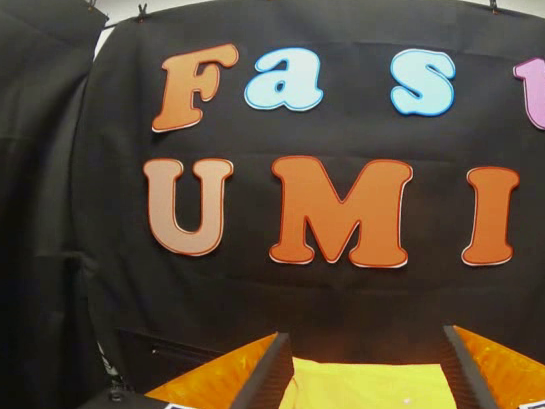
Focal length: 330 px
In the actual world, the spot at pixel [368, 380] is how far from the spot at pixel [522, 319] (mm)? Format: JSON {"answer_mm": 712}
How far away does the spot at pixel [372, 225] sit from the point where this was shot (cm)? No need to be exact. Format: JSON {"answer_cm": 89}
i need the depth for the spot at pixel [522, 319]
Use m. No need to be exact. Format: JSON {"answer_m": 0.77}
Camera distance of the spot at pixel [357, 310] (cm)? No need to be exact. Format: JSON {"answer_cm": 89}
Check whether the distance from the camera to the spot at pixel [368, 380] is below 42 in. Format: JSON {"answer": true}
